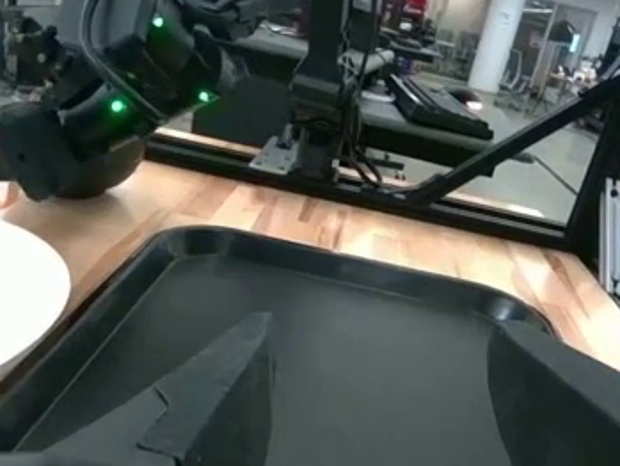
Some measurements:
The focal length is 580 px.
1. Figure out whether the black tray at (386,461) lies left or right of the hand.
Right
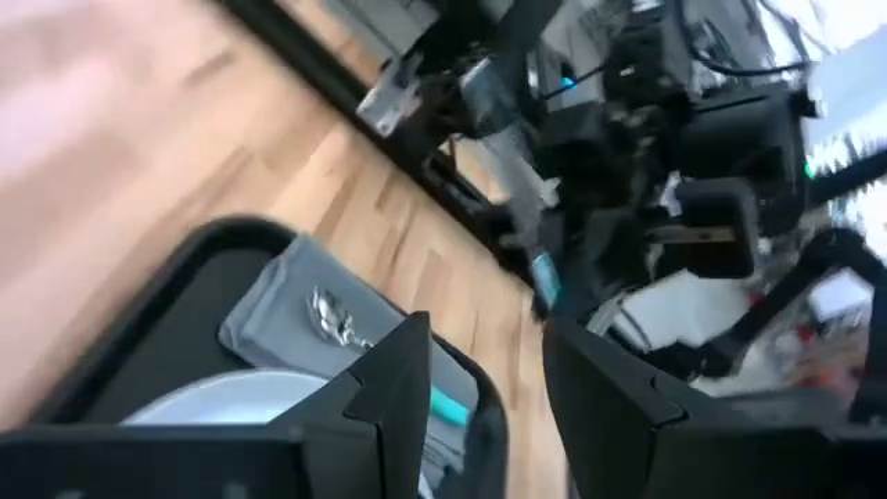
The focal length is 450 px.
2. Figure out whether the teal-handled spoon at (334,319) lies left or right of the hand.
Left
